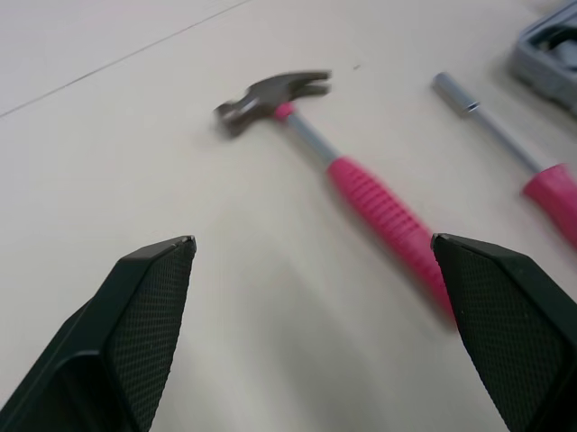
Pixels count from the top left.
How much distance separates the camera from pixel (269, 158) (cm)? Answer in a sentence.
The estimated depth of pixel (269, 158) from the camera is 21.5 centimeters.
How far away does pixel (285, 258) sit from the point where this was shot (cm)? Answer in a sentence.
Looking through the camera, pixel (285, 258) is about 18.2 centimeters away.
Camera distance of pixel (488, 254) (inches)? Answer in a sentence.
The camera sees pixel (488, 254) at a depth of 3.0 inches.
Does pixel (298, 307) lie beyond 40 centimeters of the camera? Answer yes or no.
No.
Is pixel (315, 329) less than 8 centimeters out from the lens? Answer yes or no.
No.
